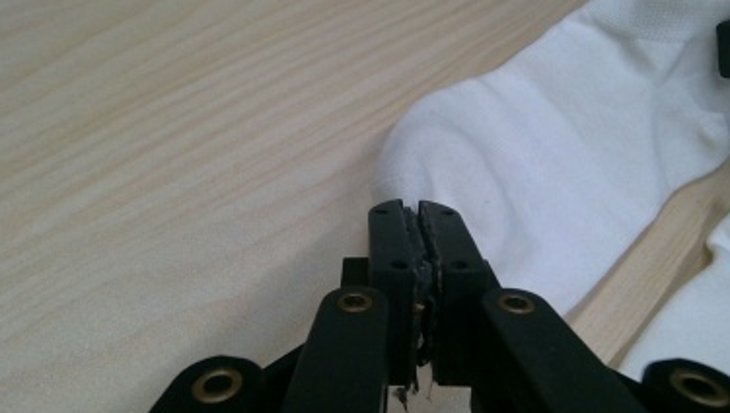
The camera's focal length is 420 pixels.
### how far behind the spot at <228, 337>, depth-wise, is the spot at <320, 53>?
0.062 m.

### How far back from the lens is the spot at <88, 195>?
0.133 m.

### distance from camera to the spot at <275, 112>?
0.160 m.

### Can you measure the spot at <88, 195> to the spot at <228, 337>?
0.064 m.

